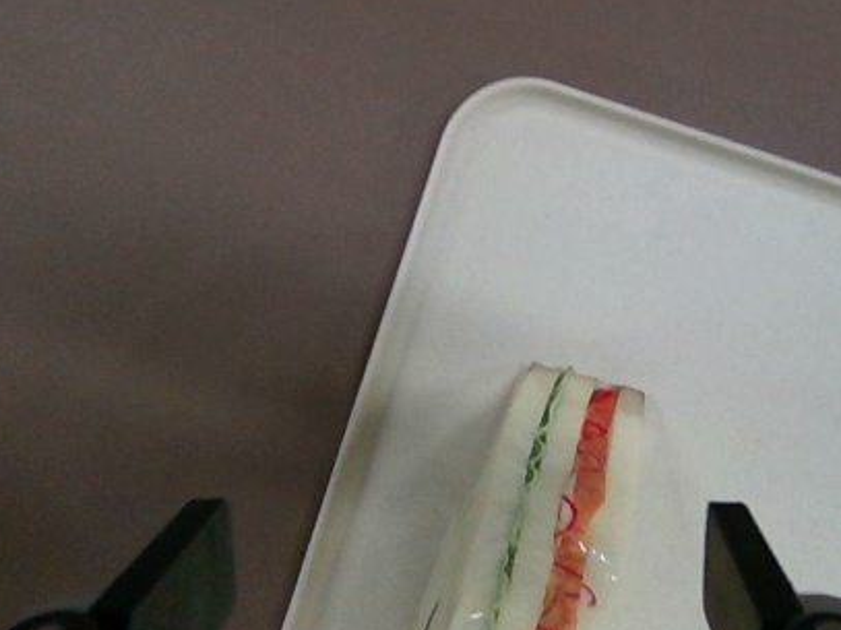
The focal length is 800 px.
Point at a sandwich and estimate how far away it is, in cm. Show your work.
Position in the image: (542, 573)
Endpoints: (460, 547), (613, 590)
Size in the image = sqrt((613 - 460)^2 + (590 - 547)^2) = 159 px
True size ≈ 5.2 cm
Distance from the camera = focal length * true size / size in the image = 800 * 5.2 / 159 = 26.2 cm
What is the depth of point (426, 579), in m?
0.316
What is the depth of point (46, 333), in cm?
31.5
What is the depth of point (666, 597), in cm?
31.9
